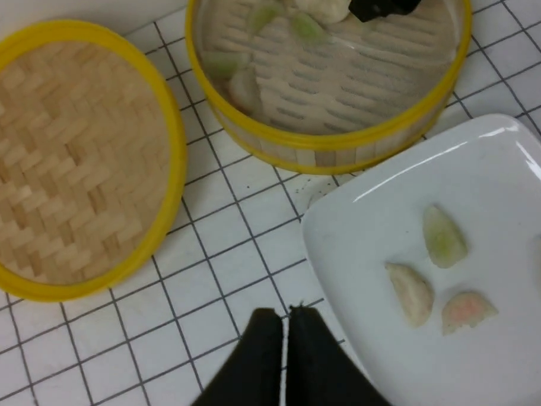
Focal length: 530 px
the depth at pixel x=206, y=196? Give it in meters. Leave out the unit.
0.519
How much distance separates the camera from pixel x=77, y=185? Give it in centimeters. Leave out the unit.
51.9
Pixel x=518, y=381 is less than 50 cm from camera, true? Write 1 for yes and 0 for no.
1
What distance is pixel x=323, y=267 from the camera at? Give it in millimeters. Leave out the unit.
472
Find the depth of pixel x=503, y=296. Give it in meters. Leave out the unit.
0.447
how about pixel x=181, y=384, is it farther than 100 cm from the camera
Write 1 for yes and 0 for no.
0
